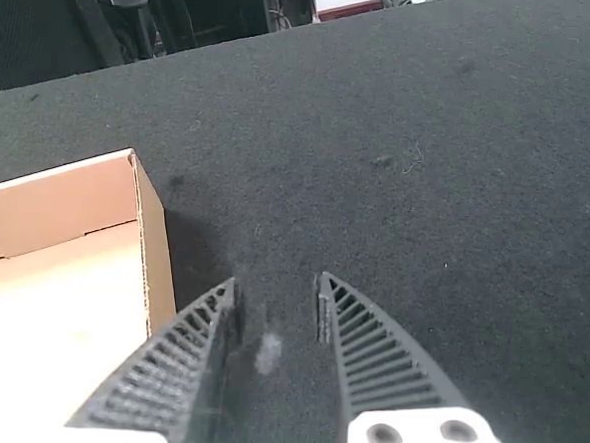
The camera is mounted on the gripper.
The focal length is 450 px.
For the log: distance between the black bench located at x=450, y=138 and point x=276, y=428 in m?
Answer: 0.189 meters
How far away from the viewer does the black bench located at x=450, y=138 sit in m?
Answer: 0.274 meters
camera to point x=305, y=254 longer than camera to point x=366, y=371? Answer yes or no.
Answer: Yes
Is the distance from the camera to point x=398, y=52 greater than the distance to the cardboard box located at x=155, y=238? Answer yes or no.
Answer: Yes
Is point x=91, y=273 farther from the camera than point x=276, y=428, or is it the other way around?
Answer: Point x=91, y=273
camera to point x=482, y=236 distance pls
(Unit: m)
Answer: 0.232 meters
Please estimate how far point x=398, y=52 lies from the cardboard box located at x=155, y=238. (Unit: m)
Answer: 0.220 meters
